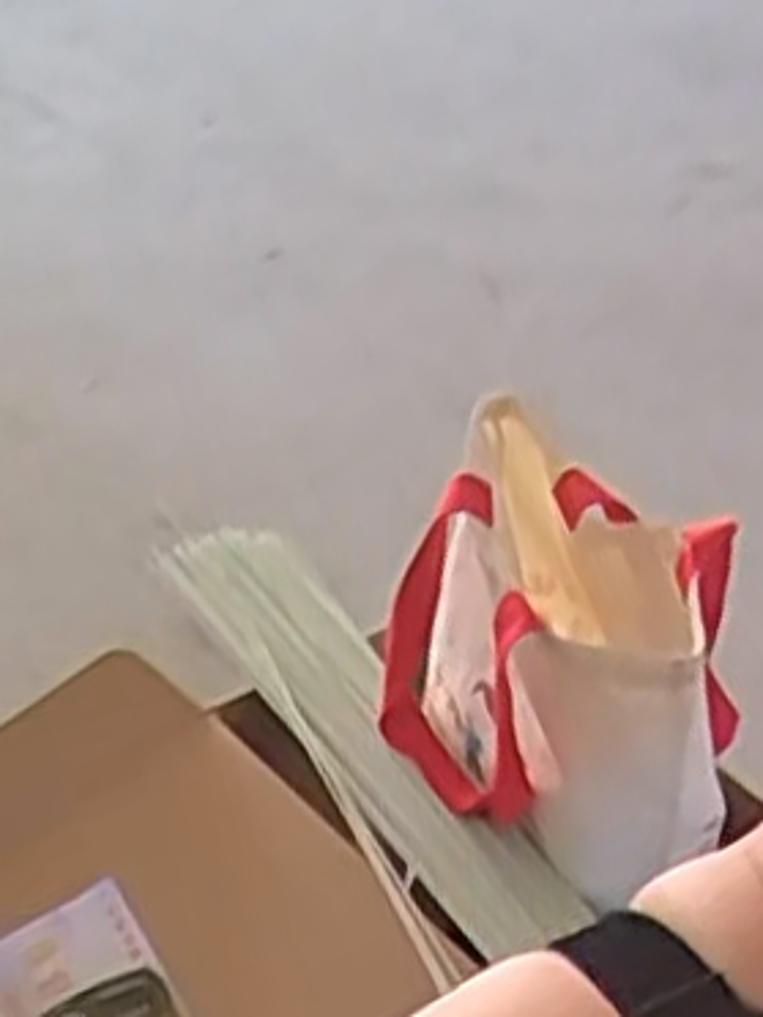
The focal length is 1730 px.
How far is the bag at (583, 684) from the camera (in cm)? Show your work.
Edge pixels: (492, 395), (603, 911)
Real size ≈ 32.1 cm
Size in pixels = √((603 − 492)² + (911 − 395)²) = 528 px
Distance = focal length × real size ÷ size in pixels = 1730 × 32.1 ÷ 528 = 105.2 cm
